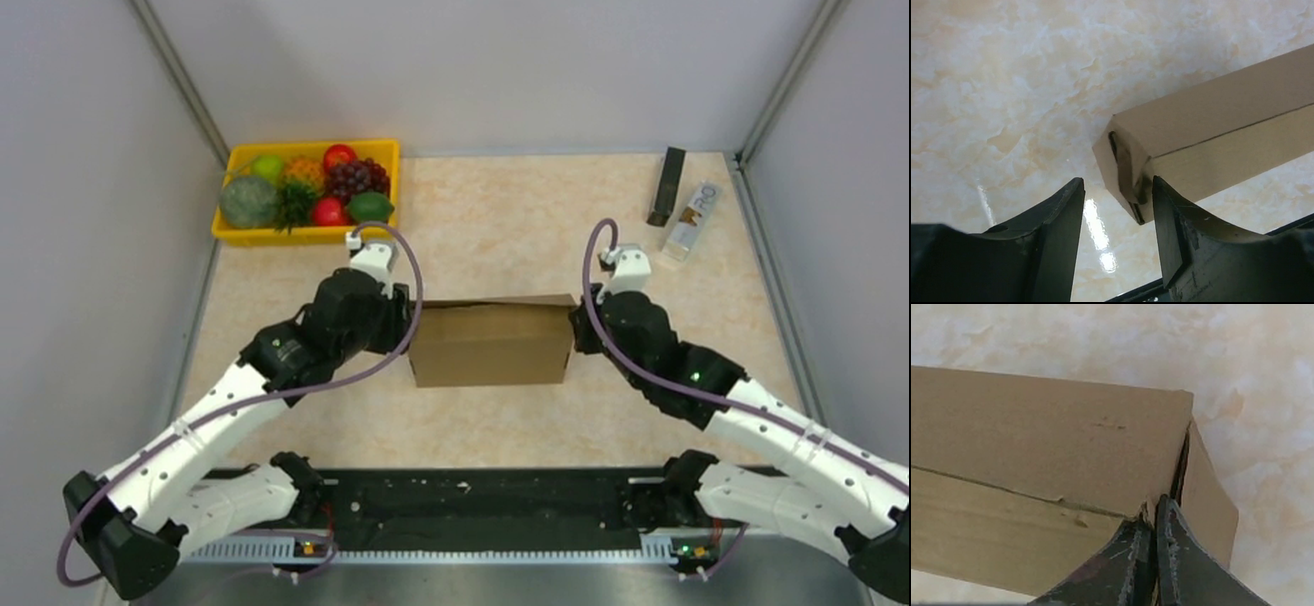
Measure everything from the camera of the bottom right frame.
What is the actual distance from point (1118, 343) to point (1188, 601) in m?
0.32

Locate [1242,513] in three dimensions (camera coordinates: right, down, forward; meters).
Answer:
(0.085, 0.038, 0.320)

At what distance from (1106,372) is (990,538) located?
0.758ft

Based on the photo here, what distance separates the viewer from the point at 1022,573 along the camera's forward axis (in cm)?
16.1

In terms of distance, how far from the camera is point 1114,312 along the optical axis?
380mm

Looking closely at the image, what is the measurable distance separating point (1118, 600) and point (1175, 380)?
0.29 metres

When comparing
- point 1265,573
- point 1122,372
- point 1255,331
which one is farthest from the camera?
point 1122,372

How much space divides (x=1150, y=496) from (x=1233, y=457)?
0.21 m

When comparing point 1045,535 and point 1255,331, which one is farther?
point 1255,331

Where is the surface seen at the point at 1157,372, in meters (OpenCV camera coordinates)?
(0.033, -0.060, 0.359)

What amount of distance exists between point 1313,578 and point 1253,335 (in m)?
0.17

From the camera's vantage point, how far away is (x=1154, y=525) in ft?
0.41

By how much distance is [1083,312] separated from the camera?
38.9 centimetres

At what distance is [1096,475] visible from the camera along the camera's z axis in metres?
0.14

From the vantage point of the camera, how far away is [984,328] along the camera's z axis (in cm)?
41.5

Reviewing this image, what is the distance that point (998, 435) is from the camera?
16.2 cm

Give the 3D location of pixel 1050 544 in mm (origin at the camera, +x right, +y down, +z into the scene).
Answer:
(-18, 26, 152)

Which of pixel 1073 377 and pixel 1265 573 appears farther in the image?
pixel 1073 377

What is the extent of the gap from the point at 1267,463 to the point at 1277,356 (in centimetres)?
7.5

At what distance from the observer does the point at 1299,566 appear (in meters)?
0.30

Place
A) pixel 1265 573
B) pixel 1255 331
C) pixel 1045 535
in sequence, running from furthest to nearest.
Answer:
pixel 1255 331, pixel 1265 573, pixel 1045 535

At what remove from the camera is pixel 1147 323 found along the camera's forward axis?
14.55 inches

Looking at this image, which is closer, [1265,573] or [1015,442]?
[1015,442]
